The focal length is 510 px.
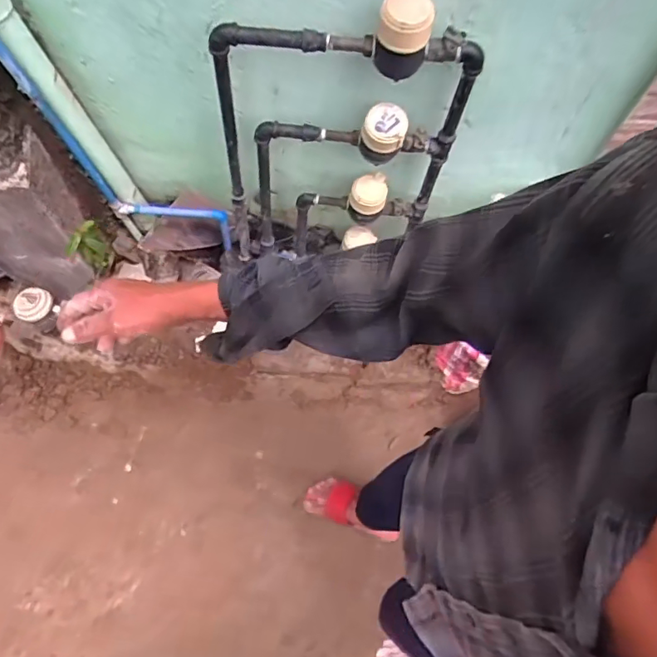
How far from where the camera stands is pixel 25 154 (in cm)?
106.7

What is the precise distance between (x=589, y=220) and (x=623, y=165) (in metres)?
0.030

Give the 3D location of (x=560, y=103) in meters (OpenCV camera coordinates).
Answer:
(0.435, -0.424, 0.966)

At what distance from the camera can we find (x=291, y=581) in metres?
1.457

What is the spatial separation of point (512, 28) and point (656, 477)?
2.609ft

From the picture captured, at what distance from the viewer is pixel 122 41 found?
946 millimetres

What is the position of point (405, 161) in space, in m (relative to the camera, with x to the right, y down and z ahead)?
(0.175, -0.380, 1.164)

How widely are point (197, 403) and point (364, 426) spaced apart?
51.0 centimetres

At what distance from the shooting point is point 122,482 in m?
1.468

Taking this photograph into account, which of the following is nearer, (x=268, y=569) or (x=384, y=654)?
(x=384, y=654)

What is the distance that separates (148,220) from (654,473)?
135.3 centimetres

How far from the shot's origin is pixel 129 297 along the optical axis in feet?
1.722

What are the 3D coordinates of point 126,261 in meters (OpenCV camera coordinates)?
(-0.615, -0.205, 1.545)

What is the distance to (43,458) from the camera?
1.487 meters

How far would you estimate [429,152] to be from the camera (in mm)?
1044

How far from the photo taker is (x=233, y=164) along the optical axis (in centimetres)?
116.9

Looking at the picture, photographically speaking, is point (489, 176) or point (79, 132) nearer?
point (79, 132)

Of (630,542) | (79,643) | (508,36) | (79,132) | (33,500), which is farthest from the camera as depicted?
(33,500)

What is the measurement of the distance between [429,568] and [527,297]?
0.435m

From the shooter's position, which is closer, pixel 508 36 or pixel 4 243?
pixel 508 36

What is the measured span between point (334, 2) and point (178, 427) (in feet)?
3.836

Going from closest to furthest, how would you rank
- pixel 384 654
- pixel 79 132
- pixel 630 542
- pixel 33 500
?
1. pixel 630 542
2. pixel 79 132
3. pixel 384 654
4. pixel 33 500

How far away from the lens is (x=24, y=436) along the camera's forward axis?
1.506 m
